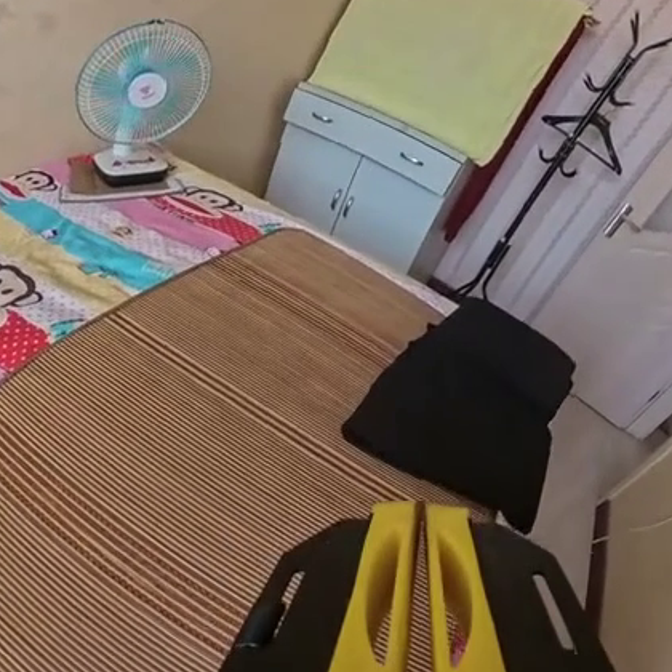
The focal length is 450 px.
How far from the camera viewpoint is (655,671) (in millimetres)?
655

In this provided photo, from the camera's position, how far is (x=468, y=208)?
6.375 feet

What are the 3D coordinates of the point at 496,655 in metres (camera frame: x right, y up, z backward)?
(0.027, -0.054, -0.060)

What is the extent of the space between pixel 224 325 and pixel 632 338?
1.876 metres

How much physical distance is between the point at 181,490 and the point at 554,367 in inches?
27.42

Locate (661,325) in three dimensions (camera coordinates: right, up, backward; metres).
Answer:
(1.443, 0.161, -1.757)

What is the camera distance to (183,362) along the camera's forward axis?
687mm

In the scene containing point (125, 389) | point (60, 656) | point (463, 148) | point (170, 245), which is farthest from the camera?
point (463, 148)

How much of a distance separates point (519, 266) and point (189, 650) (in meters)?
2.042

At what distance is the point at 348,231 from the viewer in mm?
1957

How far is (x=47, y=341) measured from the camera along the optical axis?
0.653m

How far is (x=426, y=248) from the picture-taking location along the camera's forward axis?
1919 millimetres

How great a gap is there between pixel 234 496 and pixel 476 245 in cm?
185.0

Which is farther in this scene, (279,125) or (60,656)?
(279,125)

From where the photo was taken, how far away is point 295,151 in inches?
76.57

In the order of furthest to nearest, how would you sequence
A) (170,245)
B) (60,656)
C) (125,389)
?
(170,245)
(125,389)
(60,656)

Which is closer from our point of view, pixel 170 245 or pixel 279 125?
pixel 170 245

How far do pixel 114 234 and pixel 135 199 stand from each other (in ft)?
0.609

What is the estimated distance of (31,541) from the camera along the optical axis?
0.414 m

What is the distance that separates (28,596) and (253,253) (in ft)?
2.487

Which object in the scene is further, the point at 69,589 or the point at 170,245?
the point at 170,245

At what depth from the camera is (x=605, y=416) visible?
6.790ft

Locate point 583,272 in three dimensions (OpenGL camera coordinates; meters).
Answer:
(1.071, 0.352, -1.884)
